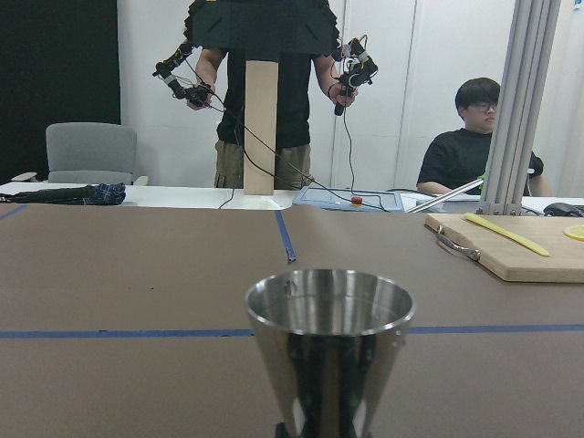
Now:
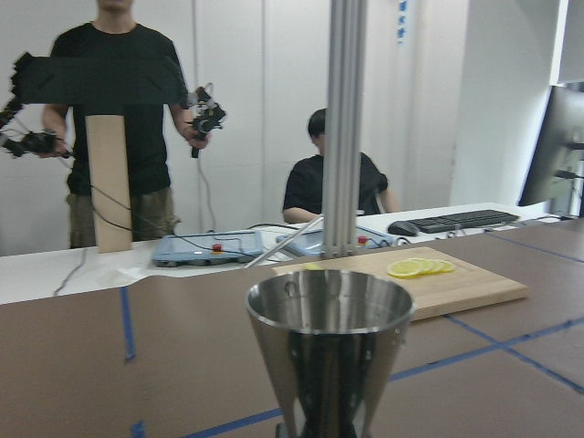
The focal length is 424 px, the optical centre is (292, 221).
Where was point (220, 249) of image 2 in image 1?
[360, 202]
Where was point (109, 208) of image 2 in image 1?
[258, 151]
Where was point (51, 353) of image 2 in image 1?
[221, 246]
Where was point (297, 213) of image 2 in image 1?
[434, 187]
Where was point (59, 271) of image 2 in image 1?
[210, 203]
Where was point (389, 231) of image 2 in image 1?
[545, 211]
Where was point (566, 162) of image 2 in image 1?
out of view
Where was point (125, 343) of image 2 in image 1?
[286, 250]
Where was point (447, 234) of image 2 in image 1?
out of view
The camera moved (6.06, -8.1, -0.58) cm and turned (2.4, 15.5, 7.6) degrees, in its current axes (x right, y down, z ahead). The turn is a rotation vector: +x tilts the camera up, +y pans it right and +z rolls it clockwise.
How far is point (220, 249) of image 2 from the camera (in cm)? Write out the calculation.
Match in image 1: (360, 202)
Lens distortion: small
Corrected for the turn = (360, 202) rotated by (-2.4, -15.5, -7.6) degrees = (243, 219)
Parallax in y = 219 − 249 = -30 px
Pixels from centre = 219 − 221 = -2 px
Depth = (focal length × move down − pixels from centre × move ahead) / parallax = (424 × (-8.1) − (-2) × (-0.58)) / (-30) = (-3434.4 − 1.16) / (-30) = -3435.56 / (-30) = 114.5 cm
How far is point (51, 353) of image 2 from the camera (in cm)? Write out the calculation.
Match in image 1: (221, 246)
Lens distortion: small
Corrected for the turn = (221, 246) rotated by (-2.4, -15.5, -7.6) degrees = (100, 285)
Parallax in y = 285 − 353 = -68 px
Pixels from centre = 285 − 221 = 64 px
Depth = (focal length × move down − pixels from centre × move ahead) / parallax = (424 × (-8.1) − 64 × (-0.58)) / (-68) = (-3434.4 − (-37.12)) / (-68) = -3397.28 / (-68) = 50.0 cm
